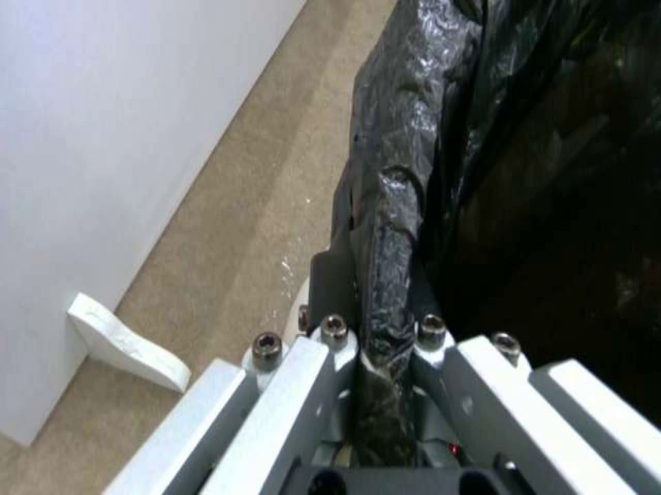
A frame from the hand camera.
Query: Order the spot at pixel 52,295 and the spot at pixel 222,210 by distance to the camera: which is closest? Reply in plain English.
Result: The spot at pixel 52,295, by the look of it.
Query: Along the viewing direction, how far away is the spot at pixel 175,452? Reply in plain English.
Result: It's 65mm away.
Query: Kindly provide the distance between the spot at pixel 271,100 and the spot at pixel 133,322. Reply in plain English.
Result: Best guess: 501mm.
